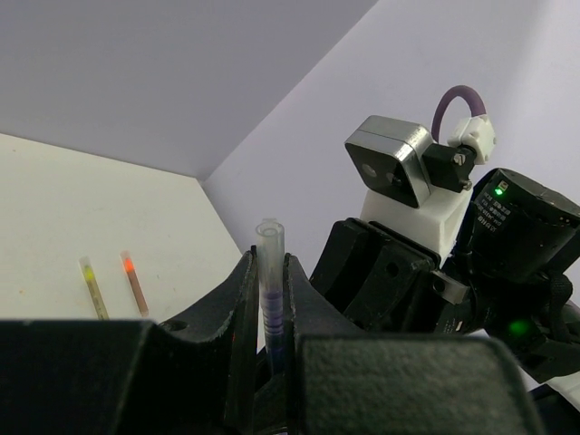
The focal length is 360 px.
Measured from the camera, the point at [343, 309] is one hundred ninety-three millimetres away.
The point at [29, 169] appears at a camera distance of five hundred sixty-one millimetres.
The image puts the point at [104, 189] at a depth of six hundred sixty-two millimetres.
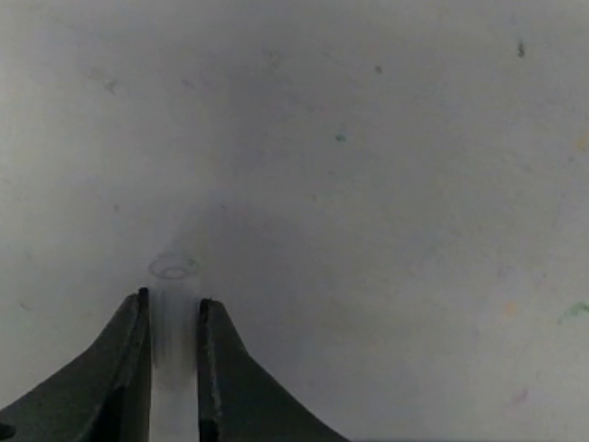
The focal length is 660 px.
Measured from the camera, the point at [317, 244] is one hundred sixty-four millimetres away.
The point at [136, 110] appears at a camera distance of one hundred thirty-eight millimetres.
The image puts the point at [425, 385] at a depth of one hundred ninety-one millimetres.
